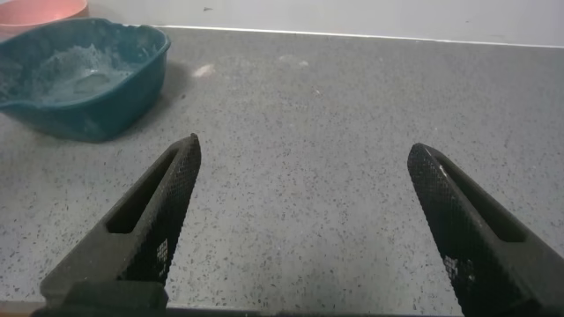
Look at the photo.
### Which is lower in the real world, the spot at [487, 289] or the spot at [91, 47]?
The spot at [91, 47].

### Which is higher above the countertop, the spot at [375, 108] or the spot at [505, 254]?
The spot at [505, 254].

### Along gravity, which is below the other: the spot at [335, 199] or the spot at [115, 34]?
The spot at [335, 199].

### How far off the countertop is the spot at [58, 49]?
5.7 cm.

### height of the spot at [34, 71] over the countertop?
4.7 cm.

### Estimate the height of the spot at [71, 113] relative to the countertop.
6.2 cm.

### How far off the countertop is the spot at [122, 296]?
18.5 cm.

